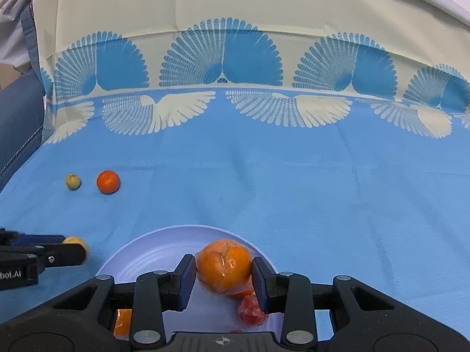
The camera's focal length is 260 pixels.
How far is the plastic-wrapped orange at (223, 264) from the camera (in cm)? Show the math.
Real span ≈ 3.2 cm
Edge pixels: (223, 239), (225, 295)
Span in pixels = √((225 − 223)² + (295 − 239)²) = 56 px
Depth = focal length × real span ÷ span in pixels = 260 × 3.2 ÷ 56 = 14.9 cm
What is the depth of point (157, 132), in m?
0.474
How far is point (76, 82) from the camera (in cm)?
52.3
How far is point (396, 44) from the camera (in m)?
0.433
